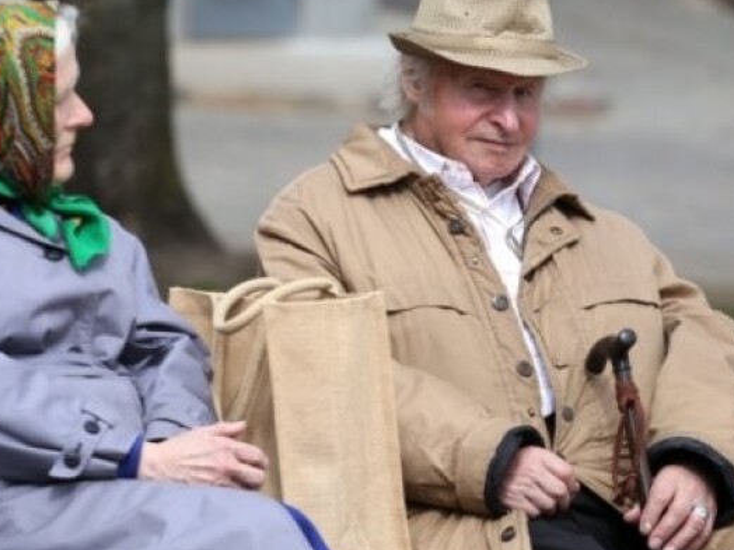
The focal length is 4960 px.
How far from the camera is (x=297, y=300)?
9.12 m

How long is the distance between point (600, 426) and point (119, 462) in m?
1.49

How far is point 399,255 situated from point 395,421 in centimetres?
72

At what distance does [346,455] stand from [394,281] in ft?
2.38

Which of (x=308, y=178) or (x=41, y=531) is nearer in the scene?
(x=41, y=531)

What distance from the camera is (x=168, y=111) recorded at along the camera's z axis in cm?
2018

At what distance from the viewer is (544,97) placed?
10440 millimetres

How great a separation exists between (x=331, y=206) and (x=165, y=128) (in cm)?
1045

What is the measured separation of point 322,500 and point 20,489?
0.76 meters

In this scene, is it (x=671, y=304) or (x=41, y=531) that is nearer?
(x=41, y=531)

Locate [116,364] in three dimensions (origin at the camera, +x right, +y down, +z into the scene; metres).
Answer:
(-0.46, 0.16, 9.04)

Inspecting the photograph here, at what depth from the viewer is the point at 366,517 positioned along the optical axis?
8.91m

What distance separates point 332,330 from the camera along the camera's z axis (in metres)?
8.83

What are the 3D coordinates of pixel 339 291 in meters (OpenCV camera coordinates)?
(-0.05, 0.03, 9.27)

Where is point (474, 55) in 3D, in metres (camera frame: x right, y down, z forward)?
(0.21, -0.43, 9.77)

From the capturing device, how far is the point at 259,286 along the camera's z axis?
9.32 m

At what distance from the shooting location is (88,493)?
8.28m

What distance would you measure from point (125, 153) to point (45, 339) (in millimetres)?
11145

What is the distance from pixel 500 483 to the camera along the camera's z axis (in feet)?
29.8

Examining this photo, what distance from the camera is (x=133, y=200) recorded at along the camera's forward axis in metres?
20.1
